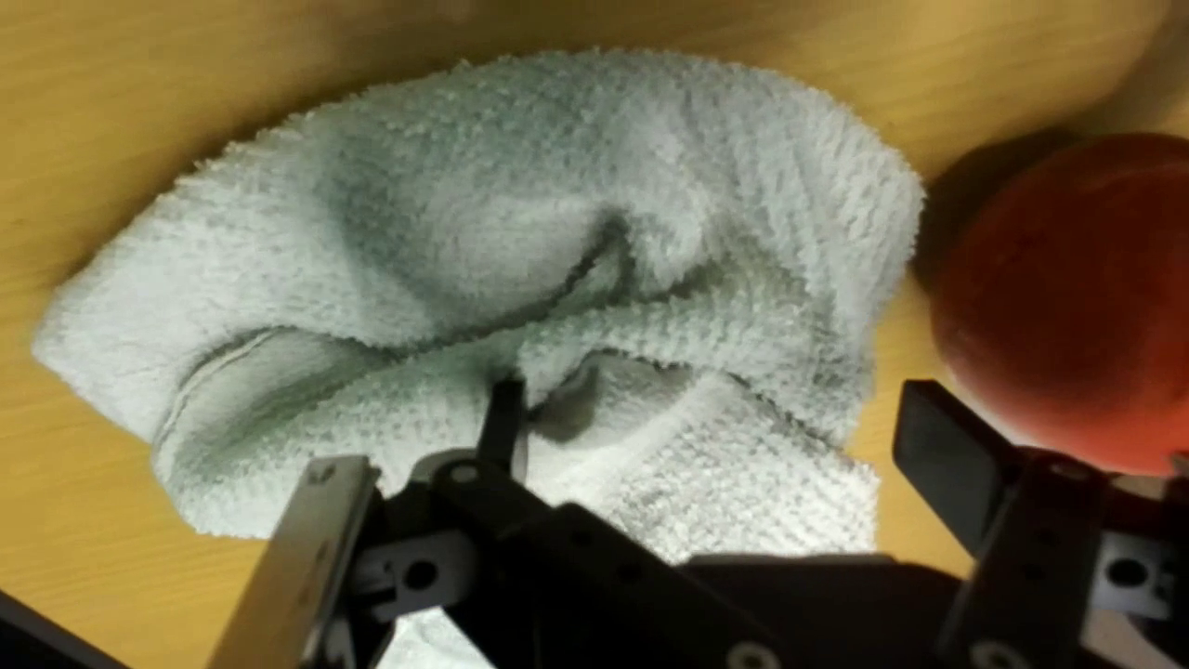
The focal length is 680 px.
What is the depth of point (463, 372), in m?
0.15
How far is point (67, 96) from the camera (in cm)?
13.7
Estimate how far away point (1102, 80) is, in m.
0.16
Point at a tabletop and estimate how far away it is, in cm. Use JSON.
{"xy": [93, 159], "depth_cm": 14.6}
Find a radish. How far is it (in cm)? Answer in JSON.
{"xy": [1067, 302], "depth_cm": 12.9}
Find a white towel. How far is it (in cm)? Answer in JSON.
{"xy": [556, 159], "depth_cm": 13.6}
